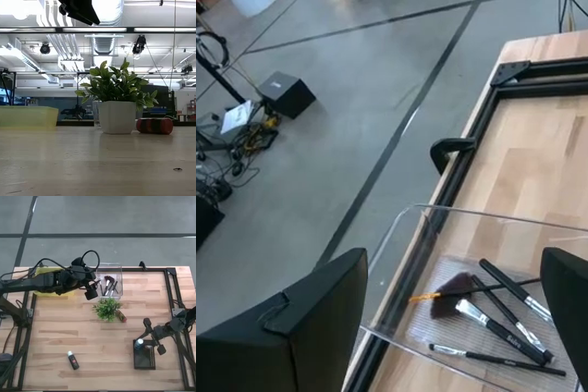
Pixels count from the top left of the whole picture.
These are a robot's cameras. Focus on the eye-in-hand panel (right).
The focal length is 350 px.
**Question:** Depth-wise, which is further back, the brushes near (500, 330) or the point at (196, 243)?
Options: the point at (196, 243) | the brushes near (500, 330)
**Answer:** the point at (196, 243)

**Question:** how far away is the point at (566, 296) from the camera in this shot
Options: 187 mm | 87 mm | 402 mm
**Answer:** 87 mm

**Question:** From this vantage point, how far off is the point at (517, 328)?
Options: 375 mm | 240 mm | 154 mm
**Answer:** 375 mm

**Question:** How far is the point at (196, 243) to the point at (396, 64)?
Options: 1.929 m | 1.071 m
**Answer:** 1.929 m

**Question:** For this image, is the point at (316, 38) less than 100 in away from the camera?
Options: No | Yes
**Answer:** No

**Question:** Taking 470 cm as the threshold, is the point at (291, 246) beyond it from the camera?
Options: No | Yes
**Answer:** No

